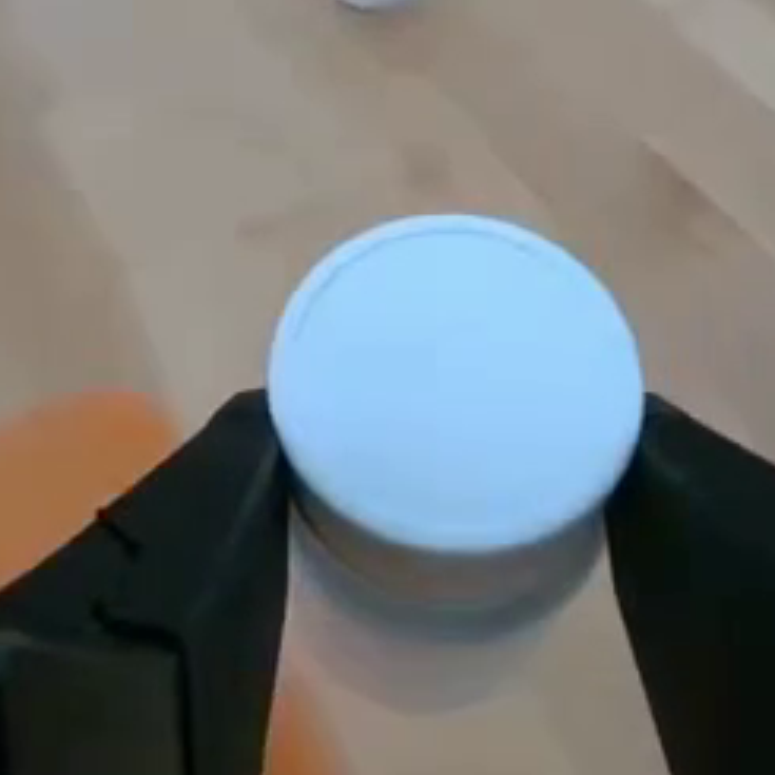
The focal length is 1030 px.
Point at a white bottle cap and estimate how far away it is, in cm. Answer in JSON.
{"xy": [450, 374], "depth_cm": 9.6}
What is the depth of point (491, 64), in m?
0.397
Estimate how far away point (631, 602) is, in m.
0.091
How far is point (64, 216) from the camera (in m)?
0.365
